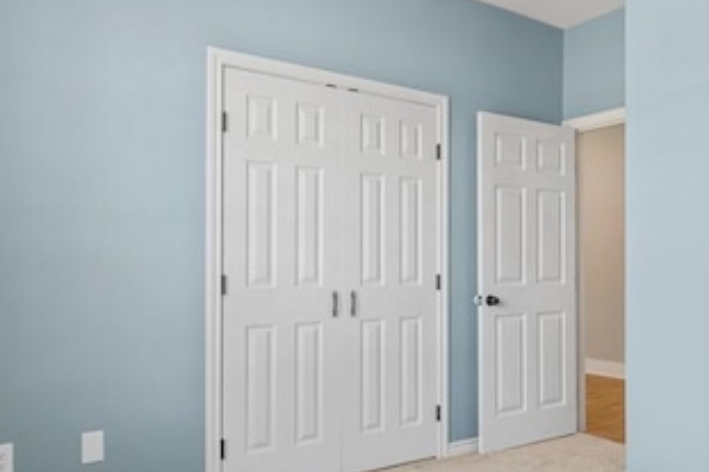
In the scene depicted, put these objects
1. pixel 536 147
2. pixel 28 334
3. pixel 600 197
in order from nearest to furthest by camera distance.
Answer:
pixel 28 334 → pixel 536 147 → pixel 600 197

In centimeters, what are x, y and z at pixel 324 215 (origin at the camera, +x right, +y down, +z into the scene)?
(-13, -10, 350)

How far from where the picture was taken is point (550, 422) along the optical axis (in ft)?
13.4

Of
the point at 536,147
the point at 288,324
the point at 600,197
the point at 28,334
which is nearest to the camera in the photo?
the point at 28,334

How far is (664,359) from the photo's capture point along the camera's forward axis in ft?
9.71

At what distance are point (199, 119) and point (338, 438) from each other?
5.58ft

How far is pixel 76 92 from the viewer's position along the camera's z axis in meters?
2.97

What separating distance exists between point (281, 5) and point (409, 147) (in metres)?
0.97

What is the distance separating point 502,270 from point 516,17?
64.5 inches

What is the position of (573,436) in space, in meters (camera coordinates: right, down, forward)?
(1.41, 1.29, 4.12)

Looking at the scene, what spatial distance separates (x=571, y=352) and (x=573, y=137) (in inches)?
56.0

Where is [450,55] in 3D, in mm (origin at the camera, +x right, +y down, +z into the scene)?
(586, -1068, 3954)

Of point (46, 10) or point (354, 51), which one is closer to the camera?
point (46, 10)

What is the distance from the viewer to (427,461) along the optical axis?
146 inches

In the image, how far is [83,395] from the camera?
2951 millimetres

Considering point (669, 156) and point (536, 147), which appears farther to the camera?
point (536, 147)

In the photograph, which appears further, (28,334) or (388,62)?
(388,62)

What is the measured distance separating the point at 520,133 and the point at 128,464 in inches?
108

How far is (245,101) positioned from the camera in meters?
3.30

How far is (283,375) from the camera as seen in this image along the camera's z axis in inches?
133

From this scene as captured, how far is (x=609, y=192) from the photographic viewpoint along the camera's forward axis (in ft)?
20.9

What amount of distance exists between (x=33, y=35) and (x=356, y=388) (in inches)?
84.0

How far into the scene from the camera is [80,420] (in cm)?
295
